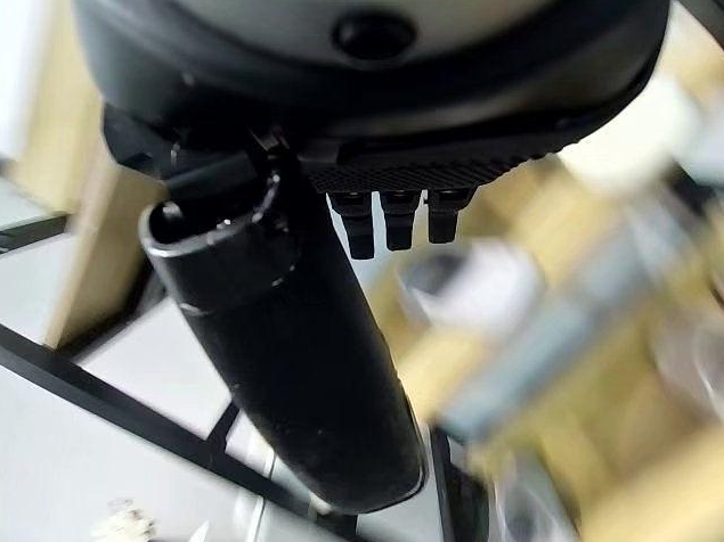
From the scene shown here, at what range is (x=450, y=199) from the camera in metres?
0.116

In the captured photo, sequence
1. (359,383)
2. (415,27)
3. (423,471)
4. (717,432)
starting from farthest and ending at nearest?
(717,432) > (423,471) > (359,383) > (415,27)

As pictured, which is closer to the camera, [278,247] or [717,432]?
[278,247]

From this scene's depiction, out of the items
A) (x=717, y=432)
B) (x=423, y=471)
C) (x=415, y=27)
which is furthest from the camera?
(x=717, y=432)

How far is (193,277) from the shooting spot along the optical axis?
5.9 cm

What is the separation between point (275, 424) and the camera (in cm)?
7.5

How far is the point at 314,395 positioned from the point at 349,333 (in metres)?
0.016

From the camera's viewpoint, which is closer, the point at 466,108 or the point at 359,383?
the point at 466,108

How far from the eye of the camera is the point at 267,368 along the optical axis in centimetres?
6.6

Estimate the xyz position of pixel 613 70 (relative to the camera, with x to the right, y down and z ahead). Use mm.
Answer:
(35, -28, 48)

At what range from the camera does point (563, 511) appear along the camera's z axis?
1.727ft

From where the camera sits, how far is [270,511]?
0.392 meters

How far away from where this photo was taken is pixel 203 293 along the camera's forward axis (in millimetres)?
60

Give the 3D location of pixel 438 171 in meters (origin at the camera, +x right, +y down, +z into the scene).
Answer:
(0.015, -0.020, 0.070)

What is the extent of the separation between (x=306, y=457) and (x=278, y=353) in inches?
1.26

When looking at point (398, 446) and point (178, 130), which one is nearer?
point (178, 130)

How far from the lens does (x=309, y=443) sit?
7.8 centimetres

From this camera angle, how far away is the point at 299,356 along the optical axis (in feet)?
0.218

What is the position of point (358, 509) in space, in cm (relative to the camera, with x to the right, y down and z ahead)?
(-0.1, 6.9, 9.7)

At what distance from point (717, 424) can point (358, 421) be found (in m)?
0.543

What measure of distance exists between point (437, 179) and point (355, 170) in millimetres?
19

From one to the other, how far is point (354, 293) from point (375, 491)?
59mm
